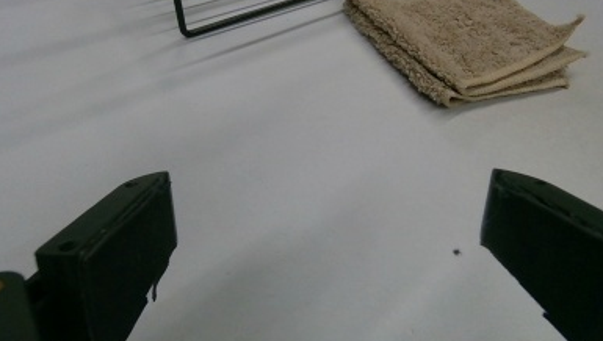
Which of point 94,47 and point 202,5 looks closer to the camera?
point 94,47

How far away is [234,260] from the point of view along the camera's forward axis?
0.441 ft

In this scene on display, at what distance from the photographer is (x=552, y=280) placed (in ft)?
0.25

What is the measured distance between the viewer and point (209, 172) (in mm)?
157

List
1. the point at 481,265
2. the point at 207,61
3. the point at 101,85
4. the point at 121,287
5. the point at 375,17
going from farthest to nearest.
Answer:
1. the point at 375,17
2. the point at 207,61
3. the point at 101,85
4. the point at 481,265
5. the point at 121,287

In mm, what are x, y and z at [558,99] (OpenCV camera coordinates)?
(169, -47, 225)

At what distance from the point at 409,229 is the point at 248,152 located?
0.274 feet

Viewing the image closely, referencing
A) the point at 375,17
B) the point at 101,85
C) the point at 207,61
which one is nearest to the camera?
the point at 101,85

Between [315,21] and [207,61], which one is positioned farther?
[315,21]

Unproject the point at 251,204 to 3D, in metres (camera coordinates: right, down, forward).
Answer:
(-0.022, 0.015, 0.150)

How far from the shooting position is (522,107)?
215 millimetres

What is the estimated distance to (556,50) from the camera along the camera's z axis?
0.769 ft

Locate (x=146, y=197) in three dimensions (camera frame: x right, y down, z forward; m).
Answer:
(-0.036, 0.006, 0.078)

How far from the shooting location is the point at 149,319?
118mm

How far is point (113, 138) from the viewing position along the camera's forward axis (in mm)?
162

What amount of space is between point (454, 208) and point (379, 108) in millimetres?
70

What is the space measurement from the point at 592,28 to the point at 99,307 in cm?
39.2

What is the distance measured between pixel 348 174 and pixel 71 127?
0.452 ft

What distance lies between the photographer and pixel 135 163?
155mm

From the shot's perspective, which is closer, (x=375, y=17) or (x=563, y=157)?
(x=563, y=157)

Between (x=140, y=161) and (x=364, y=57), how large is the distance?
15.4 cm

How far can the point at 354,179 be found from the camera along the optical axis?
6.52 inches

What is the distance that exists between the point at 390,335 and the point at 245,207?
0.250 ft
